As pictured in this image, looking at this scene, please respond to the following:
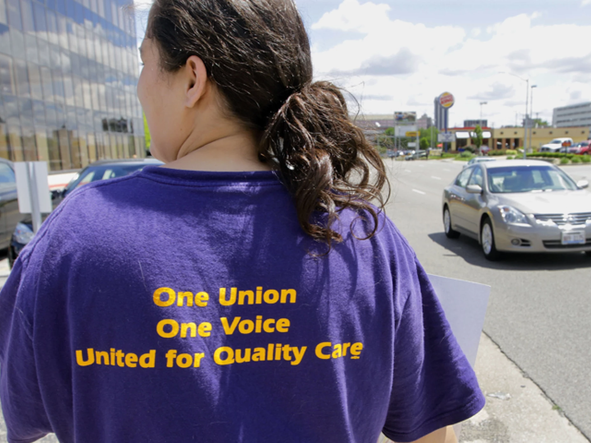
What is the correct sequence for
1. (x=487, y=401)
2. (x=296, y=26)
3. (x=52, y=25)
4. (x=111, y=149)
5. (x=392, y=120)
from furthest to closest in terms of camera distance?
(x=111, y=149) > (x=52, y=25) > (x=487, y=401) > (x=392, y=120) > (x=296, y=26)

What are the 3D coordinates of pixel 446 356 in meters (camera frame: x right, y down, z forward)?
(0.34, 0.30, 1.14)

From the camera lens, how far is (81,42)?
1102 inches

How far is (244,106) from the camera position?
102cm

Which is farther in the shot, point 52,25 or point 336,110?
point 52,25

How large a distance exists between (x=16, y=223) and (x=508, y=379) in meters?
8.22

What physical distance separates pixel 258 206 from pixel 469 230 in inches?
343

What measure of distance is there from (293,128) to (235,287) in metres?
0.34

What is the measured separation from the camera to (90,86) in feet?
94.8

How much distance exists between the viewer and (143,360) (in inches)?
34.4

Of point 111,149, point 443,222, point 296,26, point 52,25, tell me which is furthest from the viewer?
point 111,149

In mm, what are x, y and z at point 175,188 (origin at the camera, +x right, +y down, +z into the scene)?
(-220, -60, 930)

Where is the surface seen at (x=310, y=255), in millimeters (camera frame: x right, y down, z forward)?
(27, 64, 941)

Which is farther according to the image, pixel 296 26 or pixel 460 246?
pixel 460 246

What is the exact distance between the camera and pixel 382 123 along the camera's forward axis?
1.61m

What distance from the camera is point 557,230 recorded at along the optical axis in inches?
295

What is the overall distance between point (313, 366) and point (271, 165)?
0.40 m

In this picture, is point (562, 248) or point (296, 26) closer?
point (296, 26)

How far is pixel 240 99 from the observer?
39.6 inches

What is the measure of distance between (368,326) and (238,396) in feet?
0.93

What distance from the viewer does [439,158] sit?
3117 inches

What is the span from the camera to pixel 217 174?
0.94 m

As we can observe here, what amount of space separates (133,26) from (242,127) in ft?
1.93
